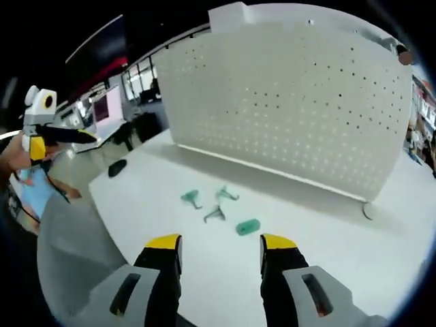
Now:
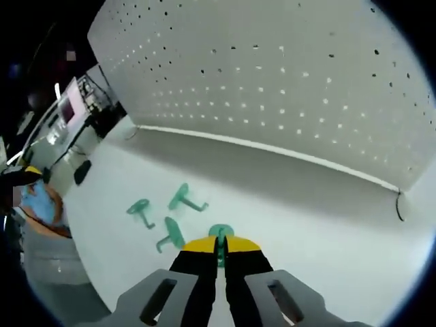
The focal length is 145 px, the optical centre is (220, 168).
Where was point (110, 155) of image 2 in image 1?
[150, 160]
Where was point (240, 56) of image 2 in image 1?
[268, 119]
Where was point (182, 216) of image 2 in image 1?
[223, 202]
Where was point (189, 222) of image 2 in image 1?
[227, 206]
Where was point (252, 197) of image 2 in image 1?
[265, 195]
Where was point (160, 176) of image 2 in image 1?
[204, 179]
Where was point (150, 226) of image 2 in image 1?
[198, 207]
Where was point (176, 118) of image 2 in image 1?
[217, 145]
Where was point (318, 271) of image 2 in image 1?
[305, 235]
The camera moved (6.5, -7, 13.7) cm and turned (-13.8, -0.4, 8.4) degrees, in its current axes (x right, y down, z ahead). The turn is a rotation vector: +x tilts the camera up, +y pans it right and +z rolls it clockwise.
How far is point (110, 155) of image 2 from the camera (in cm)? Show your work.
Match in image 1: (150, 160)
Lens distortion: too large to triangulate
Depth by eye ≈ 34.2 cm
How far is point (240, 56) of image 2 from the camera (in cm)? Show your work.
Match in image 1: (268, 119)
Lens distortion: too large to triangulate
Depth by eye ≈ 12.3 cm
